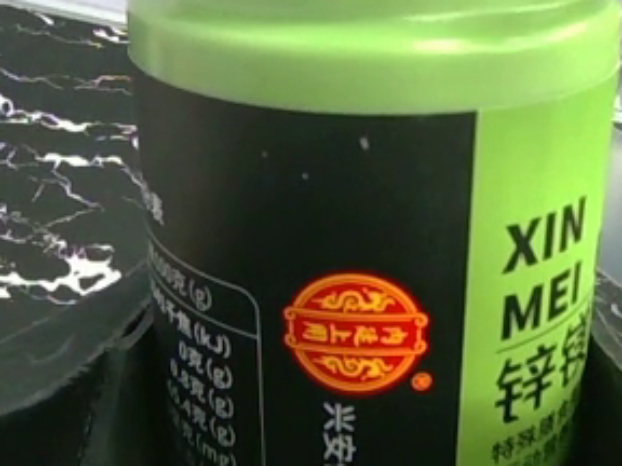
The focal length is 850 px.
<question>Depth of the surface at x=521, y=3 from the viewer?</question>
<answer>around 7cm</answer>
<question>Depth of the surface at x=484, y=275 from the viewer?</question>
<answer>around 7cm</answer>
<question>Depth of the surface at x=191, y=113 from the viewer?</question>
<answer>around 7cm</answer>
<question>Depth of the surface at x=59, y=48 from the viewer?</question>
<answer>around 67cm</answer>
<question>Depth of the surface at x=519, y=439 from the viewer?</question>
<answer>around 9cm</answer>
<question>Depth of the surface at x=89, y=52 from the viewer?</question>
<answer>around 68cm</answer>
